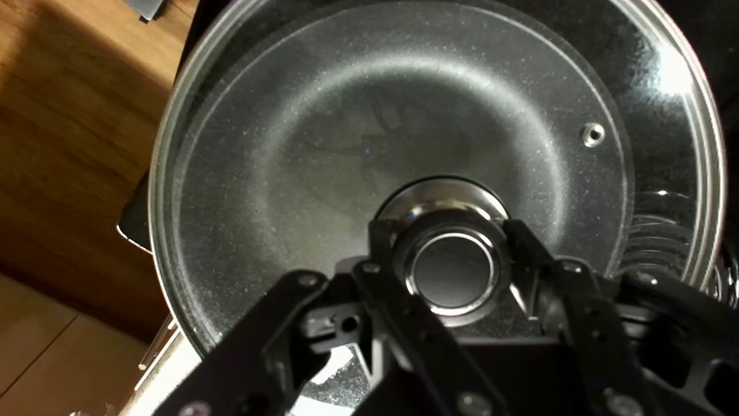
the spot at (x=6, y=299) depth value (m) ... 1.12
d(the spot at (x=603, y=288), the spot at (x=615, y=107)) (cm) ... 12
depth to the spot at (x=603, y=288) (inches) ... 5
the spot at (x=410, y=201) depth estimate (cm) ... 18
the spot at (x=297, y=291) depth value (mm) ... 112
